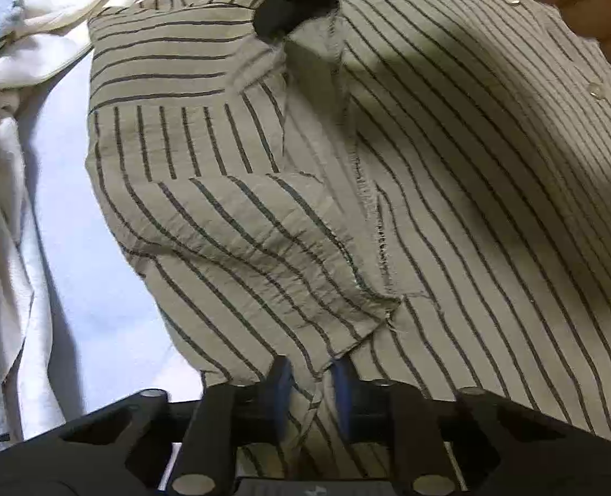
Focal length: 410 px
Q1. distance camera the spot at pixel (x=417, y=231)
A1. The spot at pixel (x=417, y=231) sits about 0.177m away.

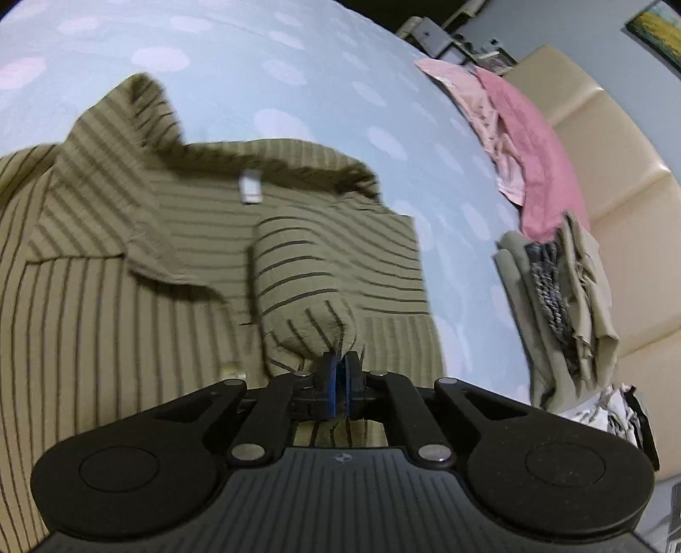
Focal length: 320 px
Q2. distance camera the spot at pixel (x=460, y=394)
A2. The spot at pixel (x=460, y=394) sits about 0.084m away.

